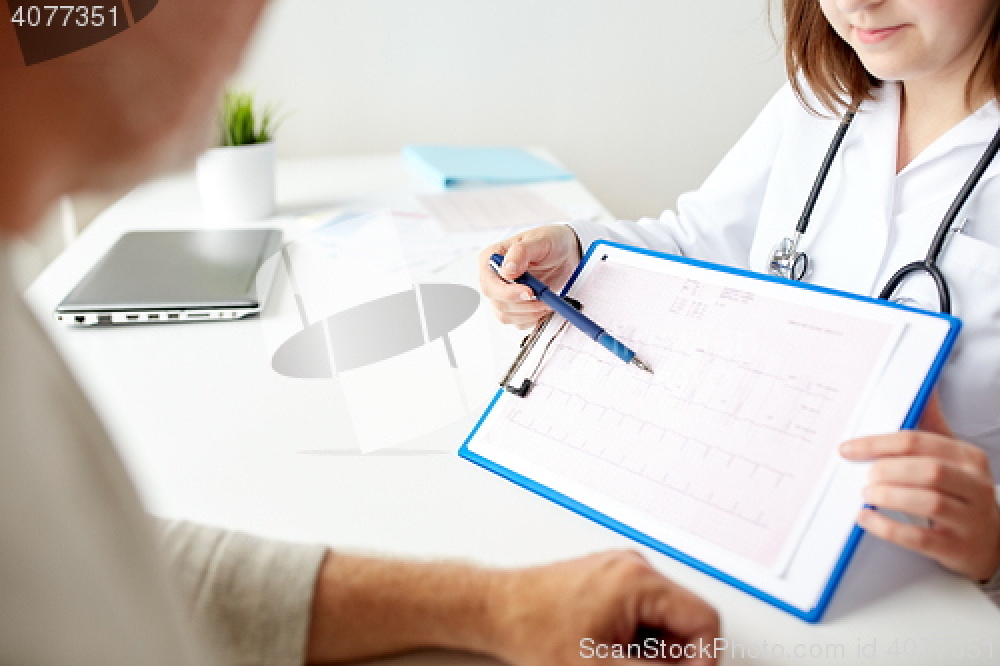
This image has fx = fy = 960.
how far away is the white flower pot @ x=237, y=183 from the camera in this shot
Tell me briefly.
Somewhere near 143.3cm.
Straight-line distance, the surface at x=149, y=397 to the blue clipboard @ x=667, y=549? Tell me briefly.
Approximately 52.3cm.
How far away from the viewer does the surface at x=121, y=57 sit? Tell me briefly.
About 51.7cm from the camera.
